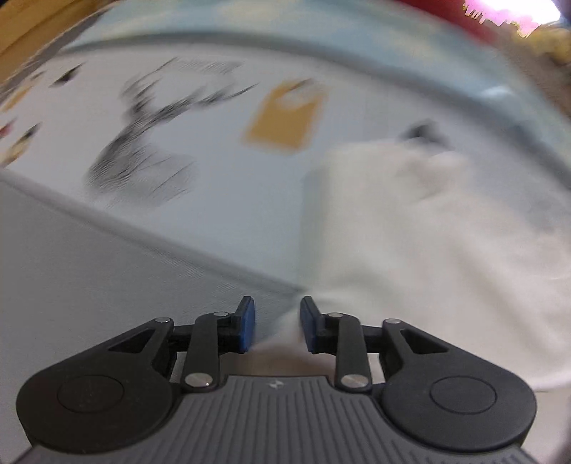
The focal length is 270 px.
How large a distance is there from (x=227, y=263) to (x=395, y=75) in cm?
39.6

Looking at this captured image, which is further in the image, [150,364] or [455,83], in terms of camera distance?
[455,83]

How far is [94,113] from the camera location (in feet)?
0.873

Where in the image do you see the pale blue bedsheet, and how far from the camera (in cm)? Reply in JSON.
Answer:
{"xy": [221, 214], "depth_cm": 21.3}

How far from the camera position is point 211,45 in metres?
0.343

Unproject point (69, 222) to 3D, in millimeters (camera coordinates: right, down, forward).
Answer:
(-204, -14, 199)

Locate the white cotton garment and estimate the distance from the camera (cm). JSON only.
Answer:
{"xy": [410, 250], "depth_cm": 18.5}

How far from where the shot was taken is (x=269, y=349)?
0.536 ft

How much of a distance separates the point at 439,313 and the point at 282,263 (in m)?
0.133

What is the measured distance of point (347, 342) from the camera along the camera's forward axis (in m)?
0.081

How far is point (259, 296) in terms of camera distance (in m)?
0.187

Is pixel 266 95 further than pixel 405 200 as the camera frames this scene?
Yes

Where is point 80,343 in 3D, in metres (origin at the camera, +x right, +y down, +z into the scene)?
(-0.159, 0.085, 0.156)

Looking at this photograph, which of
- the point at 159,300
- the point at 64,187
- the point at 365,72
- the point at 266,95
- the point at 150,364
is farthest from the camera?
the point at 365,72

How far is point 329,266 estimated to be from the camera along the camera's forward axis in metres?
0.183

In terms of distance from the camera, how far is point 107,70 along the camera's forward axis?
31.6 cm

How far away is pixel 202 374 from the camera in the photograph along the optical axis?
0.062 meters

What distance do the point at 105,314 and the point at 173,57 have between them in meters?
0.380

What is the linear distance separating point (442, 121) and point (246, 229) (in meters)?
0.322
